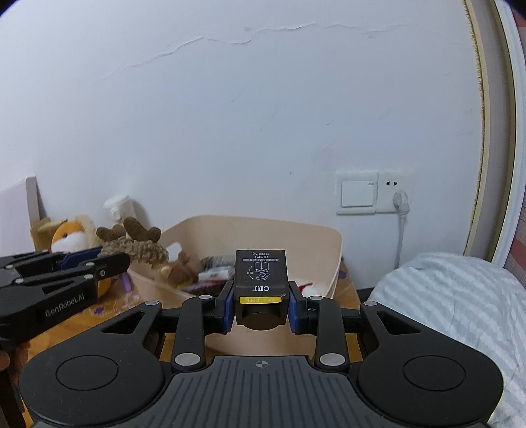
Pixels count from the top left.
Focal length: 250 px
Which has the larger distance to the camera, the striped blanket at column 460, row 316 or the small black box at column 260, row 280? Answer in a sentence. I think the striped blanket.
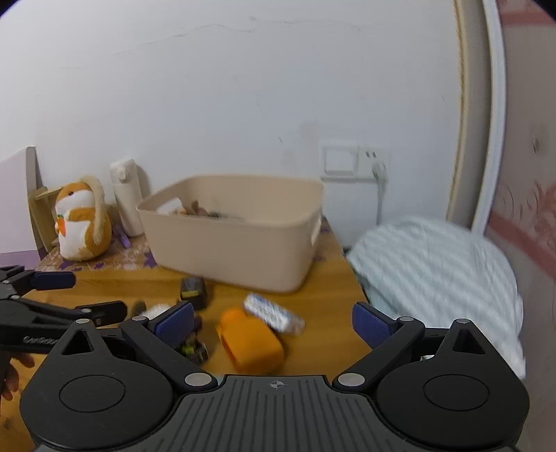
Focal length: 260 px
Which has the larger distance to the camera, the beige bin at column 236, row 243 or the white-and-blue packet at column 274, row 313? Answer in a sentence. I think the beige bin.
